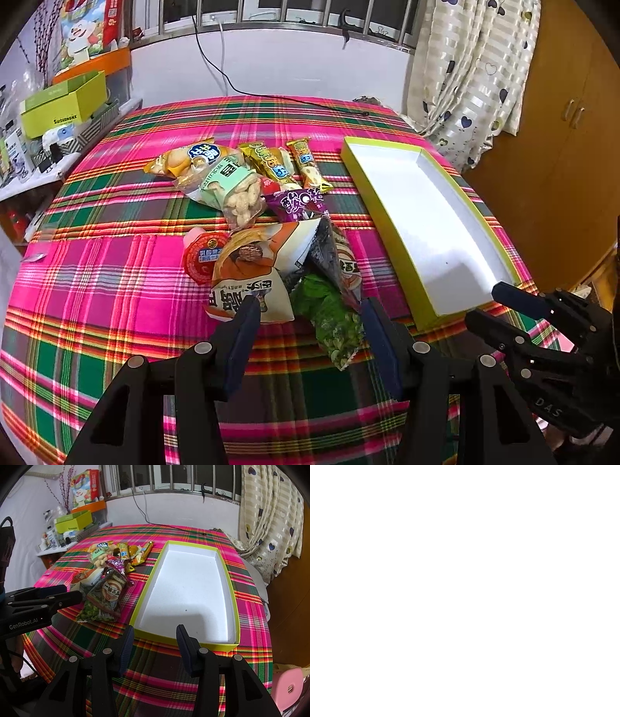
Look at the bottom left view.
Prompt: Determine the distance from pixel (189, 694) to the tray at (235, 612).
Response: That's roughly 13.6 centimetres.

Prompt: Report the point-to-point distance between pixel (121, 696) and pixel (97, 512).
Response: Estimated: 105.9 centimetres.

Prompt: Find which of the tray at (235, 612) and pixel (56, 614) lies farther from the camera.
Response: It's pixel (56, 614).

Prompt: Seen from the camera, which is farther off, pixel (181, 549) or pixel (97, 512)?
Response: That's pixel (97, 512).

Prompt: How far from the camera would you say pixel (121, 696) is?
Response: Roughly 11.3 centimetres.

